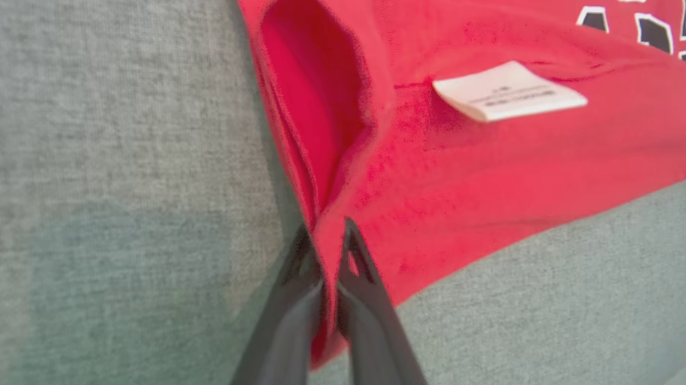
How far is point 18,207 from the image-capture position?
0.064m

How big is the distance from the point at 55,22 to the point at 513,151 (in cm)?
13.4

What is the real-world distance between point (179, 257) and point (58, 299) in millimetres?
24

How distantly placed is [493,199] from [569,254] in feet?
0.170

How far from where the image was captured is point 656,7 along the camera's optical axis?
0.186m

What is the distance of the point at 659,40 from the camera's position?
0.186 meters

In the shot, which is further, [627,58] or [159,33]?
[627,58]

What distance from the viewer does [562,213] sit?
151 mm

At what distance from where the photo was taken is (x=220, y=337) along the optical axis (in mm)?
81

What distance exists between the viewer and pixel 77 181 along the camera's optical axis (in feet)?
0.225

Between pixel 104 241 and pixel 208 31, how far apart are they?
5.1cm

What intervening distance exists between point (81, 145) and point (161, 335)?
0.043 metres

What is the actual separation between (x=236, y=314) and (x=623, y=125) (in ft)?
0.574

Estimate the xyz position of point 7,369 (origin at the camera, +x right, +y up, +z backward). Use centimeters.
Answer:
(-6.5, -3.5, -6.3)

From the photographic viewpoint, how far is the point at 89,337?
0.227 ft

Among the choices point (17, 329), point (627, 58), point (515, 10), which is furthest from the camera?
point (627, 58)

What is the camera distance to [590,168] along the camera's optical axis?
0.159 m

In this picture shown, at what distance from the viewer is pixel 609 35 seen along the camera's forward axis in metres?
0.161

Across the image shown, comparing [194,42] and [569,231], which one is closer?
[194,42]

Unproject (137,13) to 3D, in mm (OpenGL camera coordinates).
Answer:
(-43, 38, -74)

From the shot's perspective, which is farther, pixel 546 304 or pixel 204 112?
pixel 546 304

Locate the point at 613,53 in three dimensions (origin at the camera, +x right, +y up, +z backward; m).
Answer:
(0.116, 0.060, -0.164)

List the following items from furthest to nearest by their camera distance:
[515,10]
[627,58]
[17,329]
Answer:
[627,58], [515,10], [17,329]
